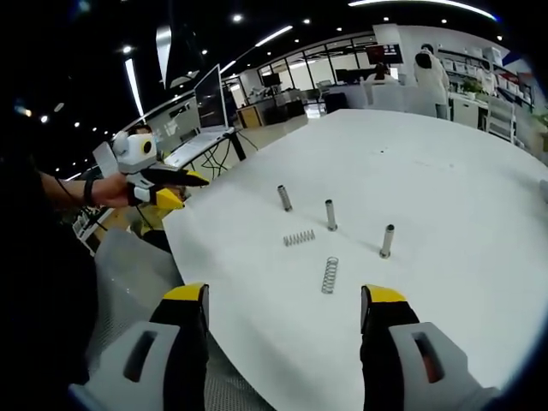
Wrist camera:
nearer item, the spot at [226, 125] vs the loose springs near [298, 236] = the loose springs near [298, 236]
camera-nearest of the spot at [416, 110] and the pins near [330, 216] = the pins near [330, 216]
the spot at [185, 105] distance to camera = 184 in
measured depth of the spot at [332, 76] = 182 in
